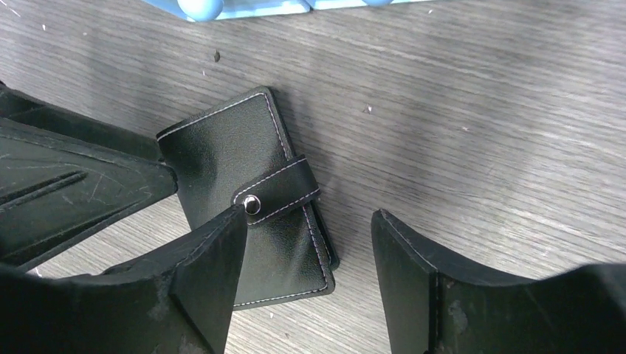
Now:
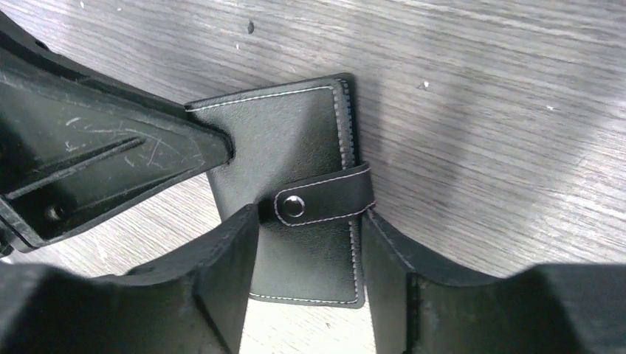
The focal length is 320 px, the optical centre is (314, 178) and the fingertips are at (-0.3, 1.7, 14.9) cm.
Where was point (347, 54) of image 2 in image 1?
[303, 82]
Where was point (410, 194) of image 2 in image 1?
[358, 203]
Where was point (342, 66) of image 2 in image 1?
[299, 92]
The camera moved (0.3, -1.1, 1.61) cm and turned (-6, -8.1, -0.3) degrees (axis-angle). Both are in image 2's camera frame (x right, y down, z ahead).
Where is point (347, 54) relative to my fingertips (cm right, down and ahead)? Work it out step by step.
Same point in image 1: (303, 82)
Lens distortion: small
With the camera's turn undone = (303, 82) rotated by (6, 8.1, 0.3) degrees = (349, 44)
Disparity in y = 44 − 54 = -10 px
Pixels from centre = 44 − 178 = -134 px
Depth = (focal length × move down − pixels from centre × move ahead) / disparity = (320 × (-1.1) − (-134) × 1.61) / (-10) = (-352 − (-215.74)) / (-10) = -136.26 / (-10) = 13.6 cm
Right of the camera = (x − centre x) × depth / focal length = (347 − 314) × 13.6 / 320 = 1.4 cm
Down from the camera = (y − centre y) × depth / focal length = (54 − 178) × 13.6 / 320 = -5.3 cm
From the fingertips = (right, down, depth) − fingertips = (1.4, -5.3, 13.6) − (-0.3, 1.7, 14.9) = (1.7, -7.0, -1.3) cm
Between the fingers? no
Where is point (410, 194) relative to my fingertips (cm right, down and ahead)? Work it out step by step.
Same point in image 1: (358, 203)
Lens distortion: small
With the camera's turn undone = (358, 203) rotated by (6, 8.1, 0.3) degrees = (405, 170)
Disparity in y = 170 − 194 = -24 px
Pixels from centre = 170 − 178 = -8 px
Depth = (focal length × move down − pixels from centre × move ahead) / disparity = (320 × (-1.1) − (-8) × 1.61) / (-24) = (-352 − (-12.88)) / (-24) = -339.12 / (-24) = 14.1 cm
Right of the camera = (x − centre x) × depth / focal length = (410 − 314) × 14.1 / 320 = 4.2 cm
Down from the camera = (y − centre y) × depth / focal length = (194 − 178) × 14.1 / 320 = 0.7 cm
From the fingertips = (right, down, depth) − fingertips = (4.2, 0.7, 14.1) − (-0.3, 1.7, 14.9) = (4.5, -1.0, -0.8) cm
Between the fingers? maybe
